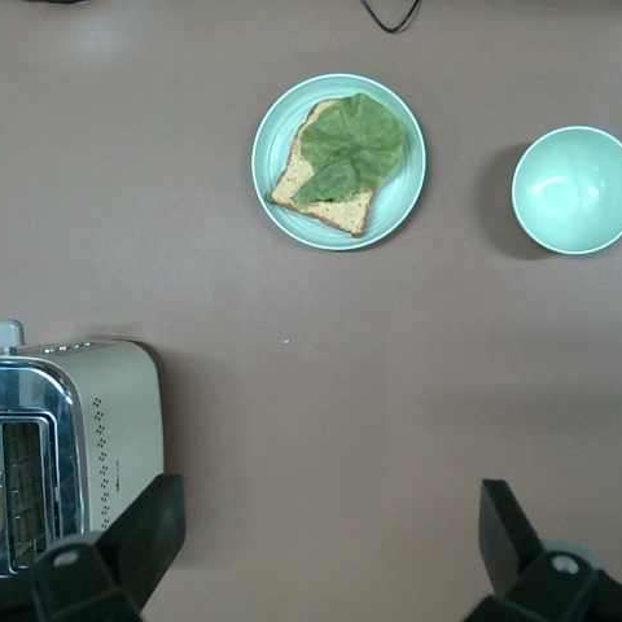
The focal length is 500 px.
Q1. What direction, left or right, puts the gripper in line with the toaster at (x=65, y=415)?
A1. The toaster at (x=65, y=415)? left.

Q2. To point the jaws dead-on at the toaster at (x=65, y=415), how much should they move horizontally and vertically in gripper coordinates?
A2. The gripper should go 25.8 centimeters to the left and 5.1 centimeters down.

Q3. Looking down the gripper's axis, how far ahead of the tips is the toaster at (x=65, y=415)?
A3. About 27.8 centimeters.

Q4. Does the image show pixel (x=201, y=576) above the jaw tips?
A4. No.

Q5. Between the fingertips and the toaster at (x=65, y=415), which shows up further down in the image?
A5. The fingertips are further down in the image.

